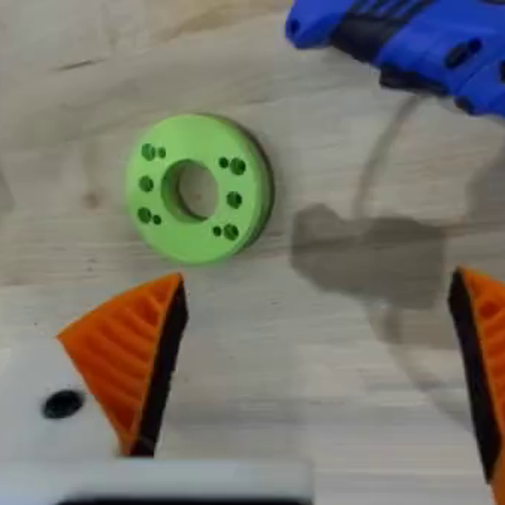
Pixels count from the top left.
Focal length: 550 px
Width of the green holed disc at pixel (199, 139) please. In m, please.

0.092 meters

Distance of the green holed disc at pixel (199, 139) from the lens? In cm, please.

31.5 centimeters

